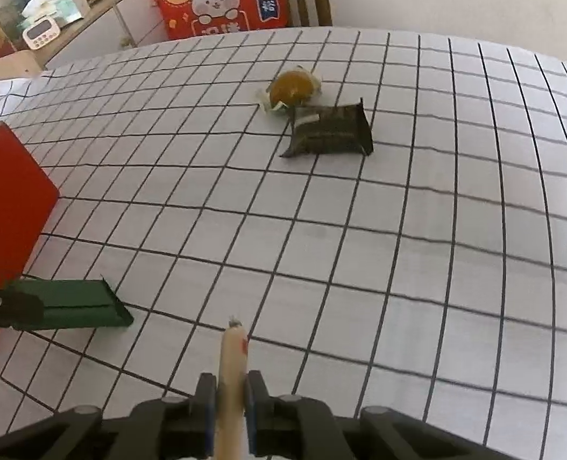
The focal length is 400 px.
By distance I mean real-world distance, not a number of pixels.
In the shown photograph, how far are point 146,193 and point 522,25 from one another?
1.081 meters

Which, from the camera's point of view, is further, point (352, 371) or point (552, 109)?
point (552, 109)

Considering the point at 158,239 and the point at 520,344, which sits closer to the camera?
the point at 520,344

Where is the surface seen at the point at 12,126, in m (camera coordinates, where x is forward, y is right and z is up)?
(0.528, -0.427, 0.186)

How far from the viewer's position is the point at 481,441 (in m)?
0.173

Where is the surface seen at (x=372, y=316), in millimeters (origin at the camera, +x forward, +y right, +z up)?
(231, 54, -50)

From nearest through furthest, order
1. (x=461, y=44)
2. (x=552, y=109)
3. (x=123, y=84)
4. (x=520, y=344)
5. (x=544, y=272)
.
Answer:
(x=520, y=344) < (x=544, y=272) < (x=552, y=109) < (x=461, y=44) < (x=123, y=84)

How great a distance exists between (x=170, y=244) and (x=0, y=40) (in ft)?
2.460

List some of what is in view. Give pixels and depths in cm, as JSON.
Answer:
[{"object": "checked bench", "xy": [482, 256], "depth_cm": 24.2}]

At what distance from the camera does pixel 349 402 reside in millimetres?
201

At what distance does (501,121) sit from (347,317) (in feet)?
0.791

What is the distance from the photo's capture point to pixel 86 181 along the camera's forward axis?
14.61 inches

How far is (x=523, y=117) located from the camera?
32.0cm

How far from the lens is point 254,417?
88 millimetres

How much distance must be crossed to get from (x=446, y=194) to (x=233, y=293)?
16.9cm

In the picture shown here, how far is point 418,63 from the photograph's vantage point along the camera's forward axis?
1.298 ft

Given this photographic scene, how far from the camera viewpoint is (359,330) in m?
0.226

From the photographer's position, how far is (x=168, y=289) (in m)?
0.268
